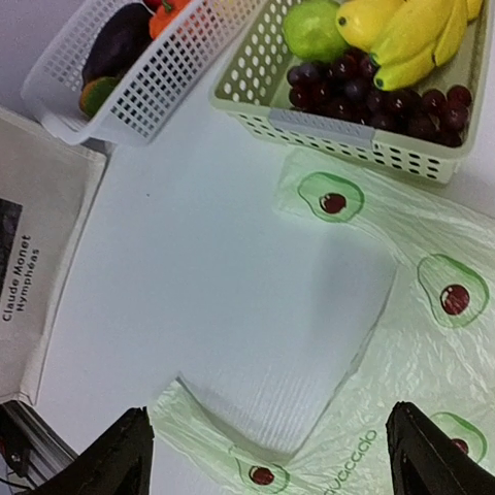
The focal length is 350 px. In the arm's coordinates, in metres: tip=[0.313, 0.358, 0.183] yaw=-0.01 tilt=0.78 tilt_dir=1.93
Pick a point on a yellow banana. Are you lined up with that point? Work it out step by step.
Yellow banana: at (396, 76)
Spot straight below the gripper: (349, 369)
Offset right in the image ≈ 0.062 m
Offset up in the image ≈ 0.200 m
Image right, in the arm's axes = (cos(yaw), sin(yaw)) = (cos(-0.01), sin(-0.01)) = (1.000, -0.010)
Image up, in the arm's axes = (-sin(yaw), cos(yaw)) = (0.010, 1.000)
Move = offset right × image right + offset up × image up = 0.062 × (1.000, -0.010) + 0.200 × (0.010, 1.000) = (0.064, 0.199) m
Goal = tip + move = (0.313, 0.358) + (0.064, 0.199) = (0.377, 0.557) m
Length of the move = √(0.064² + 0.199²) = 0.209 m
Lined up (within 0.02 m)? 0.209 ≥ 0.02, so no
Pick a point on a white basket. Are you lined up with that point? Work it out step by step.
White basket: at (162, 76)
Spot straight below the gripper: (349, 369)
Offset right in the image ≈ -0.161 m
Offset up in the image ≈ 0.289 m
Image right, in the arm's axes = (cos(yaw), sin(yaw)) = (cos(-0.01), sin(-0.01)) = (1.000, -0.010)
Image up, in the arm's axes = (-sin(yaw), cos(yaw)) = (0.010, 1.000)
Move = offset right × image right + offset up × image up = -0.161 × (1.000, -0.010) + 0.289 × (0.010, 1.000) = (-0.158, 0.291) m
Goal = tip + move = (0.313, 0.358) + (-0.158, 0.291) = (0.155, 0.649) m
Length of the move = √((-0.158)² + 0.291²) = 0.331 m
Lined up (within 0.02 m)? 0.331 ≥ 0.02, so no
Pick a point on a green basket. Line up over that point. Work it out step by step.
Green basket: at (252, 88)
Spot straight below the gripper: (349, 369)
Offset right in the image ≈ -0.066 m
Offset up in the image ≈ 0.251 m
Image right, in the arm's axes = (cos(yaw), sin(yaw)) = (cos(-0.01), sin(-0.01)) = (1.000, -0.010)
Image up, in the arm's axes = (-sin(yaw), cos(yaw)) = (0.010, 1.000)
Move = offset right × image right + offset up × image up = -0.066 × (1.000, -0.010) + 0.251 × (0.010, 1.000) = (-0.063, 0.252) m
Goal = tip + move = (0.313, 0.358) + (-0.063, 0.252) = (0.250, 0.610) m
Length of the move = √((-0.063)² + 0.252²) = 0.260 m
Already lined up (within 0.02 m)? 0.260 ≥ 0.02, so no
